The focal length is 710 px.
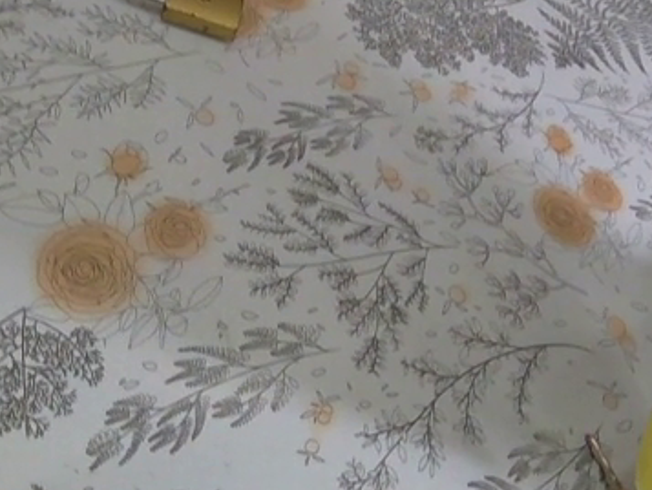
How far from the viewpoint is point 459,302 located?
1.145 ft

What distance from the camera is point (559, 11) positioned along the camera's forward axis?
1.651 feet

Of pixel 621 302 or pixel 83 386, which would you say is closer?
pixel 83 386

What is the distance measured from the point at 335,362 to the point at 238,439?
54 mm

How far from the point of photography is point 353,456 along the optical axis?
292 millimetres

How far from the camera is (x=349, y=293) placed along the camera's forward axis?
0.326m

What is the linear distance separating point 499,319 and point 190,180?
0.162 metres

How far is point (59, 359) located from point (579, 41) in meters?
0.405

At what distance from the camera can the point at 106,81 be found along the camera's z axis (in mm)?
325

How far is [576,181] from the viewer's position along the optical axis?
0.424 m

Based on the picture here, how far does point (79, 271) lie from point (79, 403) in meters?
0.052

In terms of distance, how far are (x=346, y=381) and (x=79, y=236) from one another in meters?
0.126

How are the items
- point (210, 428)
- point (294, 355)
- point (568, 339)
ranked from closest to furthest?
point (210, 428)
point (294, 355)
point (568, 339)

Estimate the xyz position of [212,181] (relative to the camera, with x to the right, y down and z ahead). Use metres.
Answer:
(-0.052, -0.029, 0.324)

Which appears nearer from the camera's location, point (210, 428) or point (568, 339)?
point (210, 428)

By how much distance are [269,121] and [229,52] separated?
4.6cm

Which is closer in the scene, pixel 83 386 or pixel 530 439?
pixel 83 386

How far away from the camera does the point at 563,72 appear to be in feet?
1.547

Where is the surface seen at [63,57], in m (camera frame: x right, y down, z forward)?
(-0.124, -0.088, 0.321)

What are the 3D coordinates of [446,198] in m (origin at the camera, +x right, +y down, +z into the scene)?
(0.062, -0.025, 0.377)

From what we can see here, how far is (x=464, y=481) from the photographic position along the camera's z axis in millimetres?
308

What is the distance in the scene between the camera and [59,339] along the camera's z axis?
0.264 meters

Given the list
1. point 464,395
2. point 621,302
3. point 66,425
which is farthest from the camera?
point 621,302
